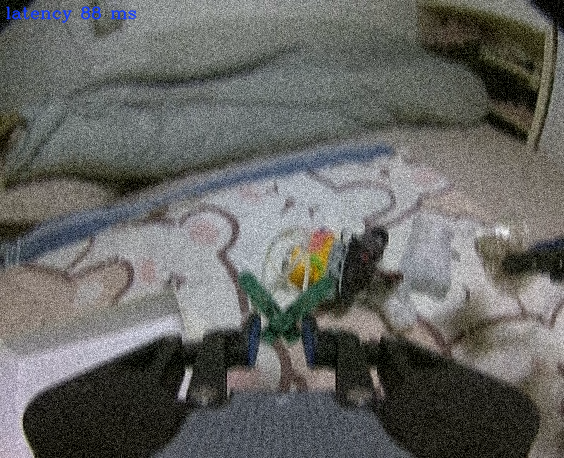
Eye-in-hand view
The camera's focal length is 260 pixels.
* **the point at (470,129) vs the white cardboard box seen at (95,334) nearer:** the white cardboard box seen at (95,334)
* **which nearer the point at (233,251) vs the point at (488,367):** the point at (488,367)
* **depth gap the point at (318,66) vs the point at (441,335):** 46.8 cm
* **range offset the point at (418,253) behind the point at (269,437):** 28.4 cm
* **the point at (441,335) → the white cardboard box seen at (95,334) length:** 43.4 cm
